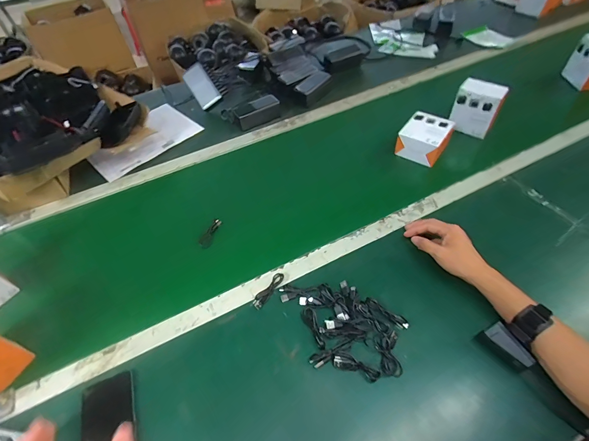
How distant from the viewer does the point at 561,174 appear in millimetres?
998

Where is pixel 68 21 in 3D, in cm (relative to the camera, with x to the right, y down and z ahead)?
(-139.5, -123.4, 197.5)

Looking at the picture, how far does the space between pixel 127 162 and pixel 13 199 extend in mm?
255

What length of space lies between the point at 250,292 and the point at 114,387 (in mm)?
251

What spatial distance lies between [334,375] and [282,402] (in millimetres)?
86

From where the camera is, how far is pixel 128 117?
77.3 centimetres

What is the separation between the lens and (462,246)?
54.2cm

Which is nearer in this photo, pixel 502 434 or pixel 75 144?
pixel 502 434

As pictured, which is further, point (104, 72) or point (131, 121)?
point (104, 72)

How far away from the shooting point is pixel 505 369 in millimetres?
464

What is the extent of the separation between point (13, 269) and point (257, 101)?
72.0 centimetres

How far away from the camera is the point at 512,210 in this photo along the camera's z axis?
0.653 m

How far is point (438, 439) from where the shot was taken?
16.93 inches

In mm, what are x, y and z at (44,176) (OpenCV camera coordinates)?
(-551, -97, 705)

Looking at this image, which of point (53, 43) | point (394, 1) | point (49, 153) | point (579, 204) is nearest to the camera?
point (49, 153)

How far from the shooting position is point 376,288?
0.567 metres

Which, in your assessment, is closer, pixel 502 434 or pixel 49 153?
pixel 502 434

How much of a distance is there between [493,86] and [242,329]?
780mm

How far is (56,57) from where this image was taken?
2025 mm

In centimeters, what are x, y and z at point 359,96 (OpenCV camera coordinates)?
(20.2, -38.8, 100.0)

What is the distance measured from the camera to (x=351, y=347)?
50.8 centimetres

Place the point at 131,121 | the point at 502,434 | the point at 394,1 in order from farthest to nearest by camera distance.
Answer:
the point at 394,1, the point at 131,121, the point at 502,434

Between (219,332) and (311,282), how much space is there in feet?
0.599
